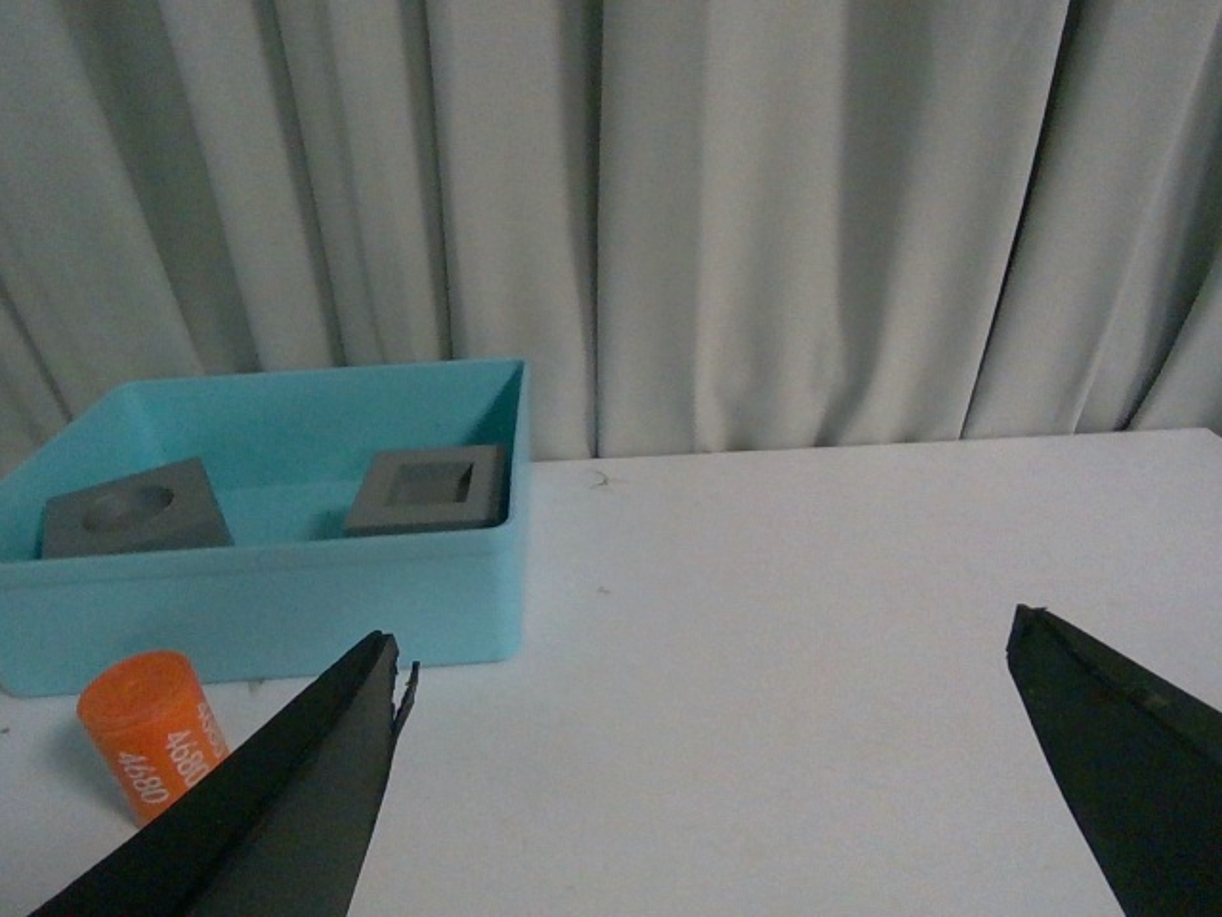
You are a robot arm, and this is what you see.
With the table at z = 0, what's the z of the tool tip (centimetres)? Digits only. 26.8
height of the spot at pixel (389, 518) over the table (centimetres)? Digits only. 8.4
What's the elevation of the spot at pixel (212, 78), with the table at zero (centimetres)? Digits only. 30.8
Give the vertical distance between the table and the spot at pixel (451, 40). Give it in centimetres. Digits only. 32.4
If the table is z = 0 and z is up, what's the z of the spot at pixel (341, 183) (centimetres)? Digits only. 24.0
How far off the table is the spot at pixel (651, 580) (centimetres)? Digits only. 0.0
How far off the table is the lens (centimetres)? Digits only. 33.9
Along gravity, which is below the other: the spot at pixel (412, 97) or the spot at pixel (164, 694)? spot at pixel (164, 694)
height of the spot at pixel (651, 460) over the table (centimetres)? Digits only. 0.0
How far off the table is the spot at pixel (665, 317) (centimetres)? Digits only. 13.1
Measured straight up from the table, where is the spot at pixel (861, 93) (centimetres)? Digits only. 28.4
